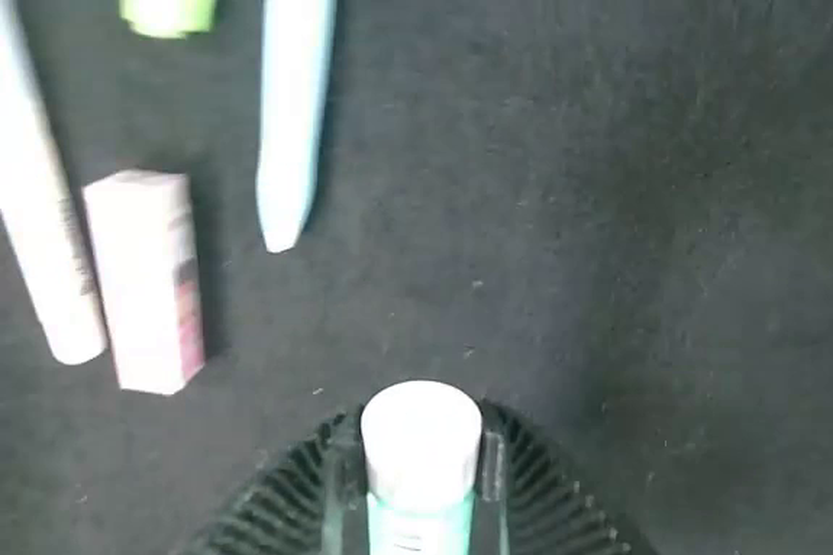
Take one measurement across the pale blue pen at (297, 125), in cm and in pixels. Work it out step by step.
Real span: about 1.4 cm
Edge pixels: (261, 124), (322, 127)
Apparent span = sqrt((322 - 261)^2 + (127 - 124)^2) = 61 px
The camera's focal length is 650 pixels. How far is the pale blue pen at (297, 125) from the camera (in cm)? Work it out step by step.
Depth = focal length * real span / apparent span = 650 * 1.4 / 61 = 14.9 cm
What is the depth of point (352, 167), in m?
0.165
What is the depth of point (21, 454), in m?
0.219
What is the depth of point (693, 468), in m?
0.203
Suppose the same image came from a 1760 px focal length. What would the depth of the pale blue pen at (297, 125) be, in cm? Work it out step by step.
Depth = focal length * real span / apparent span = 1760 * 1.4 / 61 = 40.4 cm
